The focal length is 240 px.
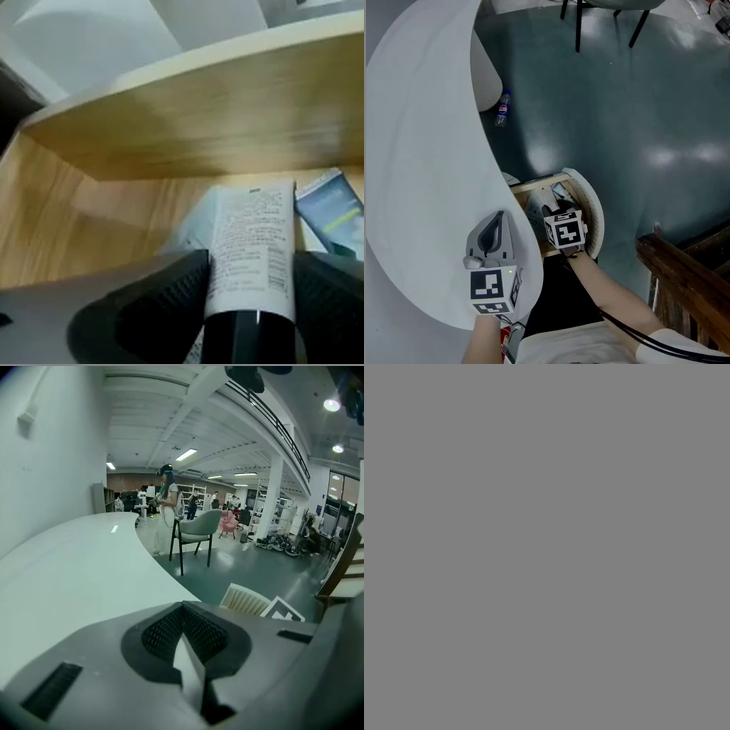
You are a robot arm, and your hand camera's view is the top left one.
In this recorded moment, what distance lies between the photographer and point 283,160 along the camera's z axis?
0.13 metres

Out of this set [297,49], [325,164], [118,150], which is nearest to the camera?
[297,49]

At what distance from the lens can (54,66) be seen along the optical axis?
2.074 ft

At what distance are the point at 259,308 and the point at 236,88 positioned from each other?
91mm

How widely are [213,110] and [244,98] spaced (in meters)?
0.02

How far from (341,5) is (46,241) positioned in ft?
5.04

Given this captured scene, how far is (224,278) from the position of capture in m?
0.10

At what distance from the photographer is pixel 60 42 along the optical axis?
0.63m

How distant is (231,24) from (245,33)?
0.187 feet

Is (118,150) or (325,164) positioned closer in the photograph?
(325,164)

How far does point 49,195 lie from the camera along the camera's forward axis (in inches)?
8.63

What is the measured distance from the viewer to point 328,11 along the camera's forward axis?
90.7 centimetres

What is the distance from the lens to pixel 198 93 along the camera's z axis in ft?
0.33

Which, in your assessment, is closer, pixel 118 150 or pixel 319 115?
pixel 319 115

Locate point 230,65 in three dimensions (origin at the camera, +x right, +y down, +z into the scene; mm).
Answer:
(17, -44, 82)

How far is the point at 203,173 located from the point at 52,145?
5.26 inches

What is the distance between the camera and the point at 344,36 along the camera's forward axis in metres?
0.06

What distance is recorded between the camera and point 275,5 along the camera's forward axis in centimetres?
110.6

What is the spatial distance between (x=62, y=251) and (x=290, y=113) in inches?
8.87

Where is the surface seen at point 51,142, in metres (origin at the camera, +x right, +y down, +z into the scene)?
(-0.112, -0.030, 0.200)

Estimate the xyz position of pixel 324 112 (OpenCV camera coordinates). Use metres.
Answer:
(0.061, -0.029, 0.088)

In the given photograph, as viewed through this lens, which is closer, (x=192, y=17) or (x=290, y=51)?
(x=290, y=51)

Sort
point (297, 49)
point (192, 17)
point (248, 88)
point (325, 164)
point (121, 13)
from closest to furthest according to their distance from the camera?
point (297, 49) → point (248, 88) → point (325, 164) → point (192, 17) → point (121, 13)
